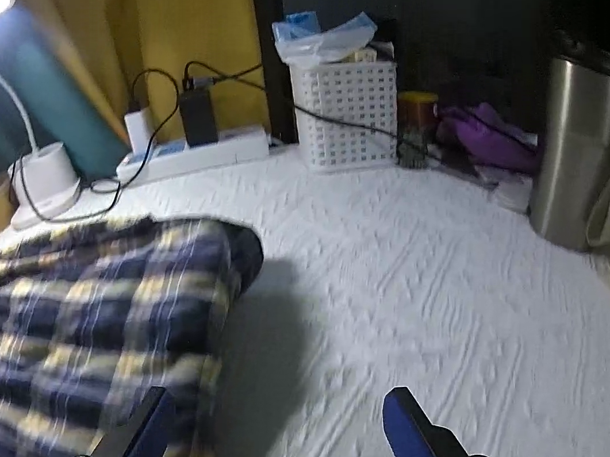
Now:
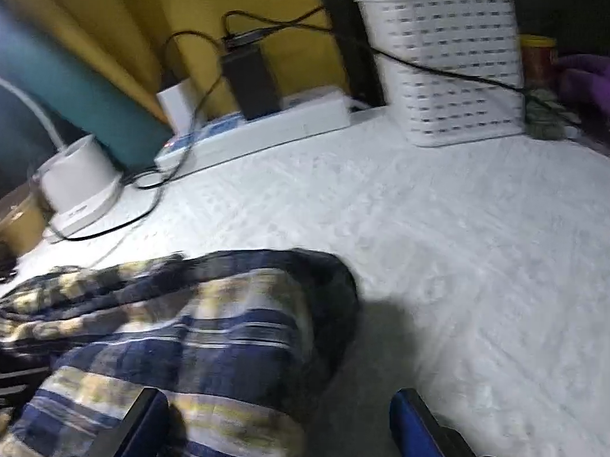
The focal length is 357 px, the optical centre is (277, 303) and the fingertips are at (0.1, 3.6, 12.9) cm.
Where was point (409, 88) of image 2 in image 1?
[312, 131]
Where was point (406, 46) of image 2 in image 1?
[313, 102]
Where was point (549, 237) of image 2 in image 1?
[397, 226]
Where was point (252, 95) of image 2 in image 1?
[197, 127]
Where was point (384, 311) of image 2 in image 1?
[279, 264]
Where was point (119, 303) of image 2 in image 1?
[97, 242]
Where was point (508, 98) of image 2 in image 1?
[384, 140]
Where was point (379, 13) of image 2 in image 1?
[298, 77]
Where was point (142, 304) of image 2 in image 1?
[118, 243]
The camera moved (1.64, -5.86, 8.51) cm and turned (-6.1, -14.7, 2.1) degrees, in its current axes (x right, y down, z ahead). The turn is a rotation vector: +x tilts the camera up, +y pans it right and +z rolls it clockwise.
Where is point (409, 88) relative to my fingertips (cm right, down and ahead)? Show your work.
Match in image 1: (312, 131)
Lens distortion: too large to triangulate
Depth ≈ 19.5 cm
Right of the camera ≈ 8.9 cm
Down from the camera ≈ -14.4 cm
Offset = (right, down, depth) − fingertips = (8.9, -14.4, 19.5) − (0.1, 3.6, 12.9) = (8.8, -18.0, 6.6) cm
Would closing now pinch that exact spot? no
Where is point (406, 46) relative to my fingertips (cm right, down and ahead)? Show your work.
Match in image 1: (313, 102)
Lens distortion: too large to triangulate
Depth ≈ 16.9 cm
Right of the camera ≈ 8.1 cm
Down from the camera ≈ -16.1 cm
Offset = (right, down, depth) − fingertips = (8.1, -16.1, 16.9) − (0.1, 3.6, 12.9) = (8.0, -19.7, 4.0) cm
Would closing now pinch that exact spot? no
